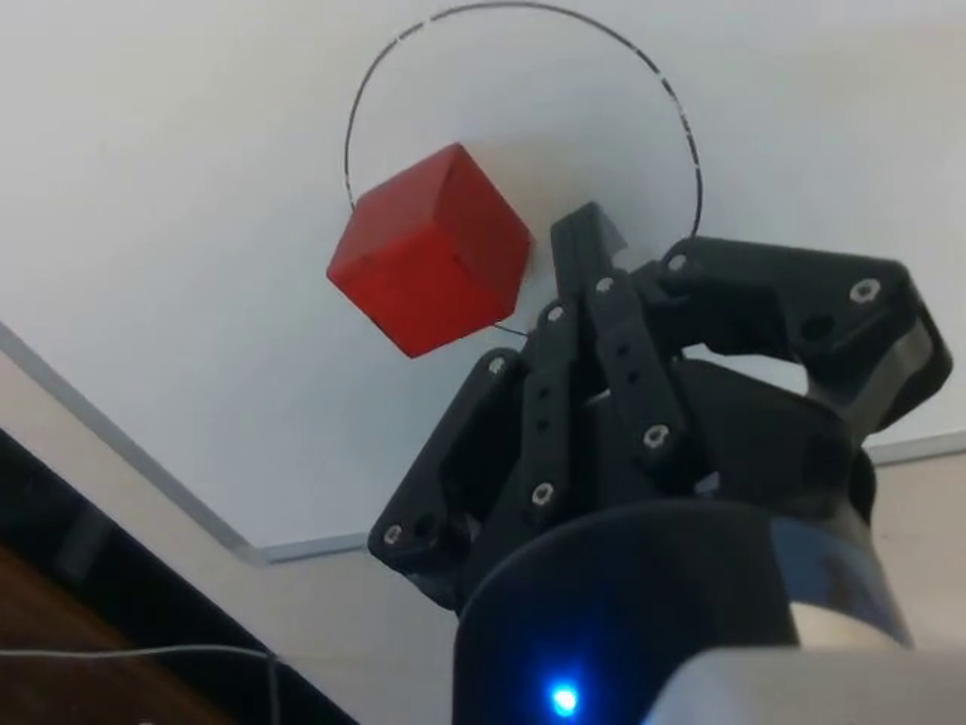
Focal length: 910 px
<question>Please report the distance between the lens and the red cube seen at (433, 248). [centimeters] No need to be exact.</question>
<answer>~30 centimeters</answer>
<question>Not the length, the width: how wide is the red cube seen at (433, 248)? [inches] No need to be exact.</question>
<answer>~3 inches</answer>
